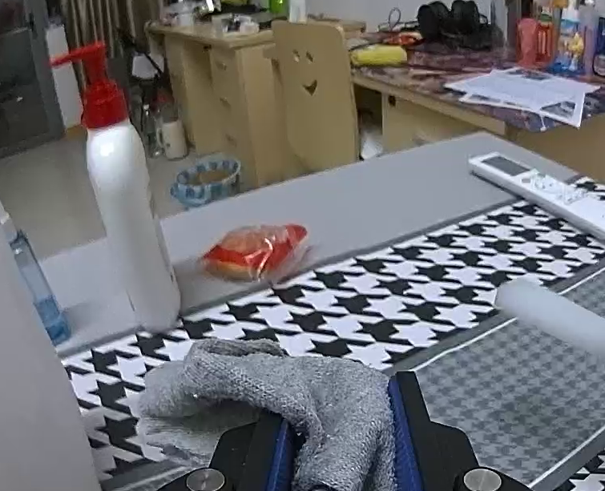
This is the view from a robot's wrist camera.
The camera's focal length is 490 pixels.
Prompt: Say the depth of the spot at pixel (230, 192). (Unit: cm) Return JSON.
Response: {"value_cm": 174.0}

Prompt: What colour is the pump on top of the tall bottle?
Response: The pump is red.

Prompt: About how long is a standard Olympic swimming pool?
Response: 50 metres

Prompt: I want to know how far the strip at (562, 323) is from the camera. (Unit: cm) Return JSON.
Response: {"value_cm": 18.2}

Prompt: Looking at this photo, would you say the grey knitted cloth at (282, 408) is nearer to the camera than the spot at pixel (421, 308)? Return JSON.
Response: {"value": true}

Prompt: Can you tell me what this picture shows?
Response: A gripper holds a grey cloth over a table with a houndstooth-patterned cover, with a pump bottle, a packaged food item and a remote on it, and desks and a chair in the background.

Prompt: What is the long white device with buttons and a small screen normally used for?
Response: It is a remote control, normally used to operate an appliance from a distance.

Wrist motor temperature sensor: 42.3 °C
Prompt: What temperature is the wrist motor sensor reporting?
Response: 42.3 °C

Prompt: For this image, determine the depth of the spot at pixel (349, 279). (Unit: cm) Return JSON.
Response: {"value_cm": 37.7}

